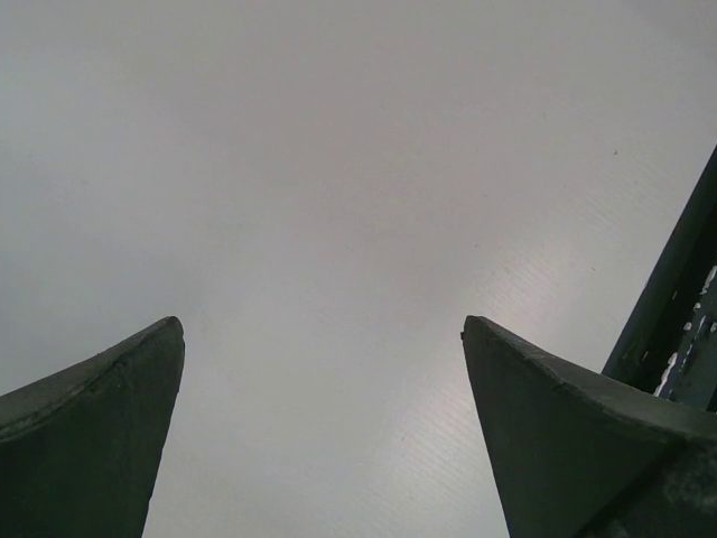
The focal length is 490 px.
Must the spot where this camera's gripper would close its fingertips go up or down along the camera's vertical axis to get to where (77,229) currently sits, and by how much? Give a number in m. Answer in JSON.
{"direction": "up", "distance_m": 0.042}

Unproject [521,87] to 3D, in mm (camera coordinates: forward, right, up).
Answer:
(367, 121, 135)

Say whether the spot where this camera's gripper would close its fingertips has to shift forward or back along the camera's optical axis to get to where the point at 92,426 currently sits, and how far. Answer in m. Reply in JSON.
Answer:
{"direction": "back", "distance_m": 0.060}

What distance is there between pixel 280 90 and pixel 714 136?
0.349 meters

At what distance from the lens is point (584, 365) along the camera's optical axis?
33.6 cm

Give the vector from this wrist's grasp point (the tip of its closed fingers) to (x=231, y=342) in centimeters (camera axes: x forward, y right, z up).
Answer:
(13.2, -6.4, -2.5)

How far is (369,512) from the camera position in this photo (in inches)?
11.10

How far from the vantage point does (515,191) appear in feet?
1.143

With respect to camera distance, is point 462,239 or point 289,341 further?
point 462,239

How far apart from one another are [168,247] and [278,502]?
161mm

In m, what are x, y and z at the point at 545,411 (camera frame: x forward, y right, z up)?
(0.097, 0.037, -0.028)

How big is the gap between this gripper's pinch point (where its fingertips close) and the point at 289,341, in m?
0.146

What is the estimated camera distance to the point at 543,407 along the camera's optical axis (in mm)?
98

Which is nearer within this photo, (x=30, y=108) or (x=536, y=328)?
(x=30, y=108)

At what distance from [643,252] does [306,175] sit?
0.831 feet

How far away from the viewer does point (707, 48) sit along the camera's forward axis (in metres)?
0.421

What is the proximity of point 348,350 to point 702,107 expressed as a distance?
0.356 m

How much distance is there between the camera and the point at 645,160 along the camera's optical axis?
0.382 metres

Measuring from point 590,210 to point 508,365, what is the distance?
28.7cm

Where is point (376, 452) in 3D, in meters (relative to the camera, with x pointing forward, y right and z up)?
(0.290, 0.011, -0.110)

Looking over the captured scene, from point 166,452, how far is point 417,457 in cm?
14.7

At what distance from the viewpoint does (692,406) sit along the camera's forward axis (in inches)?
13.68

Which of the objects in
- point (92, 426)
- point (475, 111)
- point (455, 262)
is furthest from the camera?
point (475, 111)

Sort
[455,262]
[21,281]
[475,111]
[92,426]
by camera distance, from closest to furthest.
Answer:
[92,426] < [21,281] < [455,262] < [475,111]

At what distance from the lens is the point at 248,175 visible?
0.994 feet

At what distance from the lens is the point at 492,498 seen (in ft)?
0.991

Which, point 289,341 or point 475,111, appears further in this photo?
point 475,111
